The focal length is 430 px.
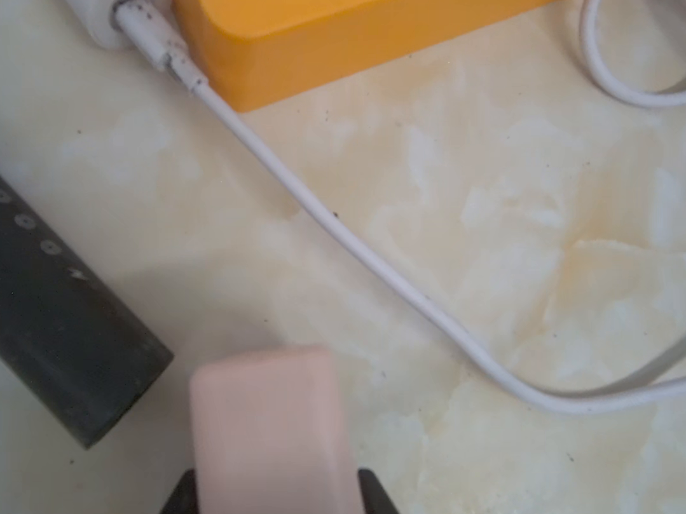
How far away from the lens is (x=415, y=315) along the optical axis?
0.394 ft

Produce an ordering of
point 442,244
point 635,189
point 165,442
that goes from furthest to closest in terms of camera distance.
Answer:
point 635,189, point 442,244, point 165,442

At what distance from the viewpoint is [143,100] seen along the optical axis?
0.107 metres

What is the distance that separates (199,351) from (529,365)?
9.0 cm

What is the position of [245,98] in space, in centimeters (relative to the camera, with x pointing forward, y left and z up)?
(11.0, 2.6, 3.9)

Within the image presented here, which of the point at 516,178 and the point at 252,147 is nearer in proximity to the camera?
the point at 252,147

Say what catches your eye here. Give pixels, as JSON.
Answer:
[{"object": "pink block", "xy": [265, 410]}, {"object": "white cable plug", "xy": [150, 24]}]

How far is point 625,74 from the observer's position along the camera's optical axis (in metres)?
0.155

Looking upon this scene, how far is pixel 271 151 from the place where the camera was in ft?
0.349

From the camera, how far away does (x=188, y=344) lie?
0.101 metres

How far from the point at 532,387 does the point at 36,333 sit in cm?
12.1

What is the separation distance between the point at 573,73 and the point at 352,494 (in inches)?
5.58

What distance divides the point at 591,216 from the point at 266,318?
0.336ft

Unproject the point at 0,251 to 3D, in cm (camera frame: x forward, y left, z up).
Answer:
(7.6, 6.8, 0.1)

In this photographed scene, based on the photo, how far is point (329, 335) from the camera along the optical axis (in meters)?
0.112

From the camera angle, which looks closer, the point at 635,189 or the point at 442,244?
the point at 442,244

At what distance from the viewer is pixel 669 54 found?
0.161 metres

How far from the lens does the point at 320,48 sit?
106 mm
